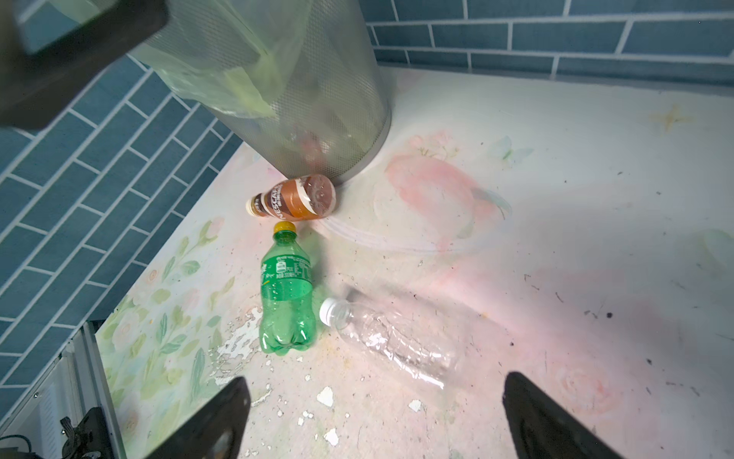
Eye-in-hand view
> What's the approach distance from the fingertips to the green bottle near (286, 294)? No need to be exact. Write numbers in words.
One hundred eighty millimetres
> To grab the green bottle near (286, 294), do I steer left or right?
Left
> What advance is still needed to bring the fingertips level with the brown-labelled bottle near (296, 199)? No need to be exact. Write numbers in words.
Two hundred seventy-four millimetres
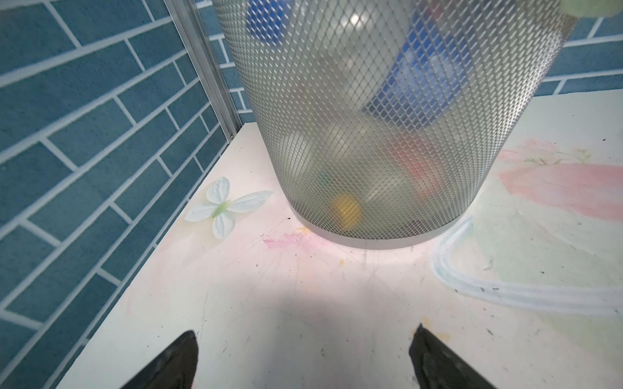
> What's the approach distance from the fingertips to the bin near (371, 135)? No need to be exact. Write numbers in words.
Sixty-three millimetres
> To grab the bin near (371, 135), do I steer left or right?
Right
